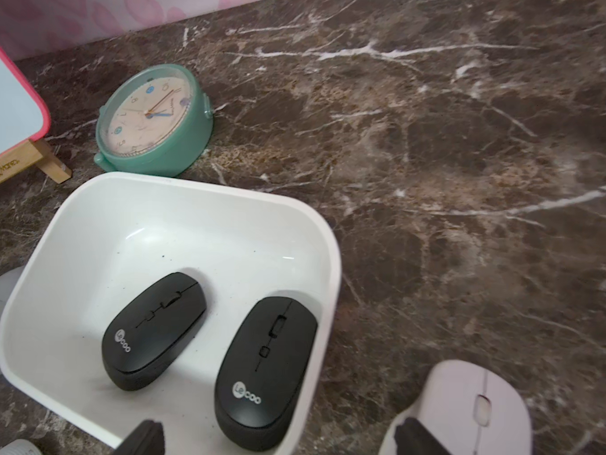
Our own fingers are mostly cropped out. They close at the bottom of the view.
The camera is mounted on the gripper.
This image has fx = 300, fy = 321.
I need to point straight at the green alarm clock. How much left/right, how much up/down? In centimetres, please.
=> 12.9 centimeters left and 7.1 centimeters up
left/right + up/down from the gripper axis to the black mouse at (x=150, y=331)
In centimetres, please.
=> 9.7 centimeters left and 5.8 centimeters down
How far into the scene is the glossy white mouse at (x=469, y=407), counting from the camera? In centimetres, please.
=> About 16.7 centimeters
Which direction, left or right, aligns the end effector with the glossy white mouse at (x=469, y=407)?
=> Right
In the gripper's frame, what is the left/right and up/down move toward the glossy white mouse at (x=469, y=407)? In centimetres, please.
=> 10.8 centimeters right and 5.2 centimeters down
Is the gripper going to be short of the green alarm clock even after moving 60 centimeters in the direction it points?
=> No
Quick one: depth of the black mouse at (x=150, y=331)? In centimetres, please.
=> About 23.2 centimeters
